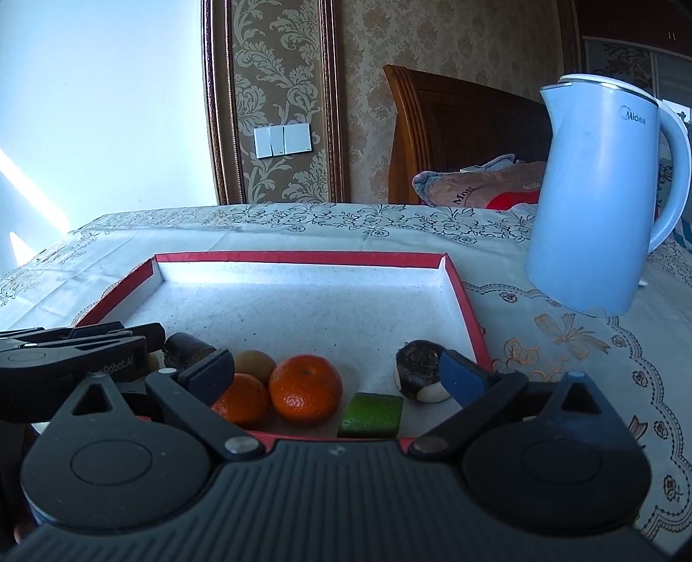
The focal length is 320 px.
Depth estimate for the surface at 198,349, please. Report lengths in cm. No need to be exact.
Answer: 19 centimeters
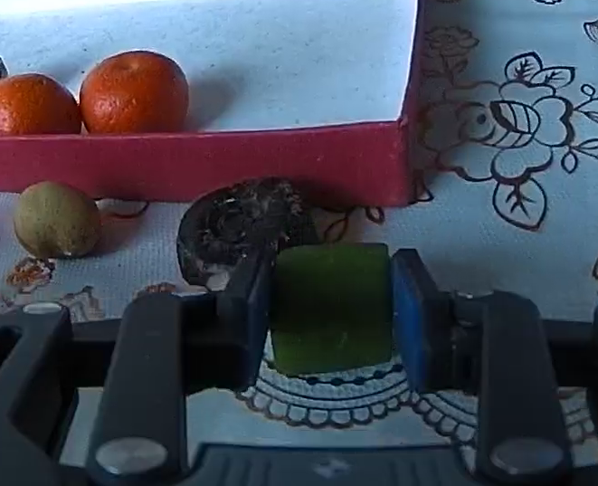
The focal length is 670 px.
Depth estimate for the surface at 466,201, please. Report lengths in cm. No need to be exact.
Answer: 22 centimeters
